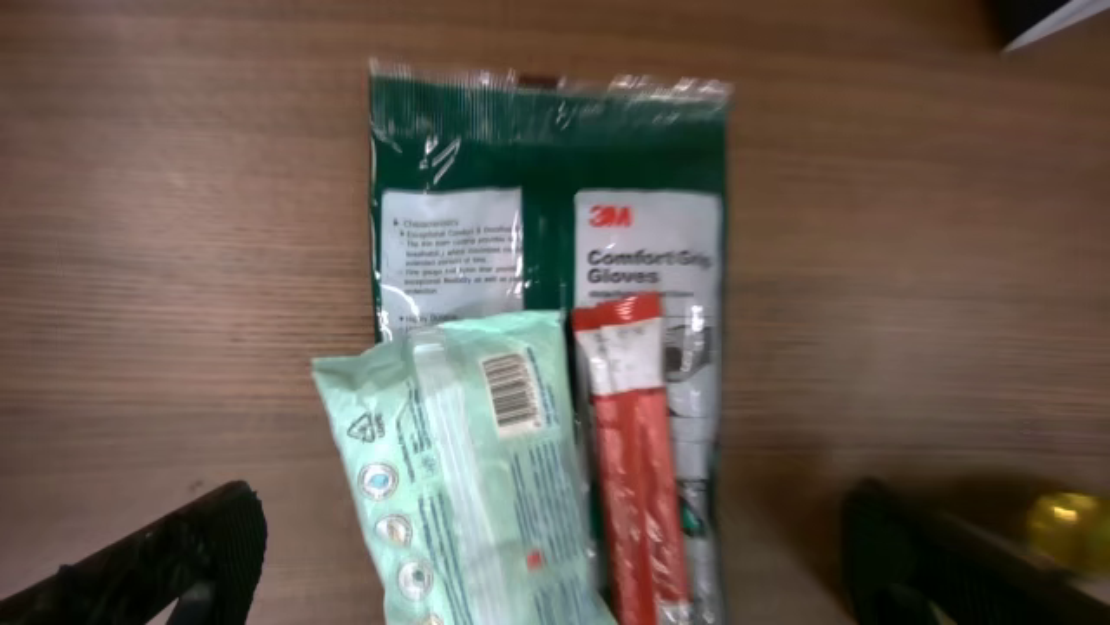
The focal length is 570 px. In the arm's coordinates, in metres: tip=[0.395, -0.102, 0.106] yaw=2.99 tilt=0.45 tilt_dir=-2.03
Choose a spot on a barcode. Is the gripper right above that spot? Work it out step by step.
Barcode: at (510, 382)
Where the gripper would land: (512, 406)
Gap right in the picture ≈ -0.001 m
Gap up in the picture ≈ 0.007 m
Picture right, in the arm's axes = (cos(yaw), sin(yaw)) = (cos(2.99), sin(2.99)) = (-0.989, 0.151)
Picture up, in the arm's axes = (-sin(yaw), cos(yaw)) = (-0.151, -0.989)
Move = gap right × picture right + gap up × picture up = -0.001 × (-0.989, 0.151) + 0.007 × (-0.151, -0.989) = (0.000, -0.007) m
New position = tip + move = (0.395, -0.102) + (0.000, -0.007) = (0.395, -0.109) m
Distance to move = √(0.000² + (-0.007)²) = 0.007 m
Lined up (within 0.02 m)? 0.007 < 0.02, so yes
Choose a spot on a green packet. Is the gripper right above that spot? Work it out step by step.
Green packet: at (448, 401)
Where the gripper would land: (512, 406)
Gap right in the picture ≈ -0.022 m
Gap up in the picture ≈ 0.002 m
Picture right, in the arm's axes = (cos(yaw), sin(yaw)) = (cos(2.99), sin(2.99)) = (-0.989, 0.151)
Picture up, in the arm's axes = (-sin(yaw), cos(yaw)) = (-0.151, -0.989)
Move = gap right × picture right + gap up × picture up = -0.022 × (-0.989, 0.151) + 0.002 × (-0.151, -0.989) = (0.021, -0.005) m
New position = tip + move = (0.395, -0.102) + (0.021, -0.005) = (0.416, -0.107) m
Distance to move = √(0.021² + (-0.005)²) = 0.022 m
Lined up (within 0.02 m)? 0.022 ≥ 0.02, so no
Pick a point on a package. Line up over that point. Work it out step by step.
Package: at (618, 328)
Where the gripper would land: (512, 406)
Gap right in the picture ≈ 0.039 m
Gap up in the picture ≈ 0.025 m
Picture right, in the arm's axes = (cos(yaw), sin(yaw)) = (cos(2.99), sin(2.99)) = (-0.989, 0.151)
Picture up, in the arm's axes = (-sin(yaw), cos(yaw)) = (-0.151, -0.989)
Move = gap right × picture right + gap up × picture up = 0.039 × (-0.989, 0.151) + 0.025 × (-0.151, -0.989) = (-0.042, -0.019) m
New position = tip + move = (0.395, -0.102) + (-0.042, -0.019) = (0.353, -0.121) m
Distance to move = √((-0.042)² + (-0.019)²) = 0.046 m
Lined up before the move (within 0.02 m)? 0.046 ≥ 0.02, so no
